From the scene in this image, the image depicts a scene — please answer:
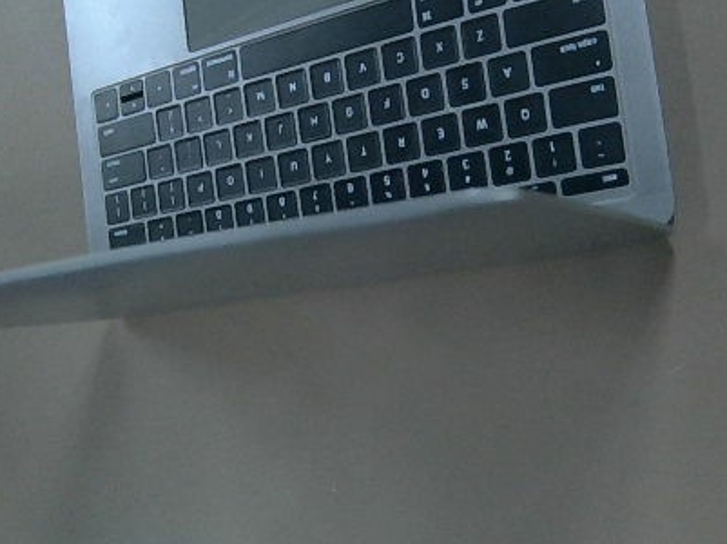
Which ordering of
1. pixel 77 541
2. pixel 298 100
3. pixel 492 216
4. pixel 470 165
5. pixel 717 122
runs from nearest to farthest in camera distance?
pixel 492 216, pixel 717 122, pixel 470 165, pixel 298 100, pixel 77 541

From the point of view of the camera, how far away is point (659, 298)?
13.06 inches

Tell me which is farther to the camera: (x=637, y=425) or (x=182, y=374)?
(x=182, y=374)

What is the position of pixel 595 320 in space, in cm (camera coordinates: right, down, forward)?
(9.5, 2.0, 34.4)

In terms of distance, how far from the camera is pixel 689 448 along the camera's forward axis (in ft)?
1.076

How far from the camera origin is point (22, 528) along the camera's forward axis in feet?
1.661

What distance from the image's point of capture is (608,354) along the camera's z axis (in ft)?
1.120

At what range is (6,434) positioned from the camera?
51.1 centimetres

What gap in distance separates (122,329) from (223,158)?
0.119m

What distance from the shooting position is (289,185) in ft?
1.316

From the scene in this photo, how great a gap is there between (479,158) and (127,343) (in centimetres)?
22.7

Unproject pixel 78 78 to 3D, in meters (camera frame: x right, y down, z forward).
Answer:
(-0.158, -0.107, 0.464)

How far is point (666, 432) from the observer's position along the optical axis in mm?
332

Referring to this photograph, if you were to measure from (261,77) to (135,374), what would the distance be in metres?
0.178

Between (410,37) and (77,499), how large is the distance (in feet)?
1.050

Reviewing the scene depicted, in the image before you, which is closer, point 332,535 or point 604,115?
point 604,115

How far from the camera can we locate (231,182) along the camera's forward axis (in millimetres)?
415

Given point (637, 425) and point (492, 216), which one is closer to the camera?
point (492, 216)

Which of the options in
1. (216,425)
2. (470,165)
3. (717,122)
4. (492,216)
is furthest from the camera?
(216,425)

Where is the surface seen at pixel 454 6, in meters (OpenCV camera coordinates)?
(0.039, -0.114, 0.358)

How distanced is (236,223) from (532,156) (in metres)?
0.153

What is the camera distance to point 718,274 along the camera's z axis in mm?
321
